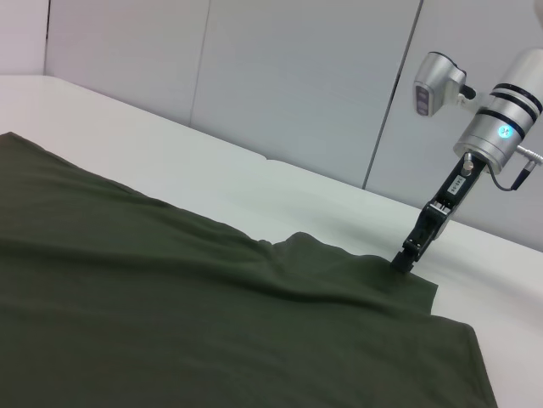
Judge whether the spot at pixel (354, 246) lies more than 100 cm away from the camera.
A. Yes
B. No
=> B. No
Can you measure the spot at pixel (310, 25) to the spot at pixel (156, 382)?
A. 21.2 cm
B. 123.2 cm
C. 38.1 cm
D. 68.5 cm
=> D. 68.5 cm
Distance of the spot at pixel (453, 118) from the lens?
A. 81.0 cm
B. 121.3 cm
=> A. 81.0 cm
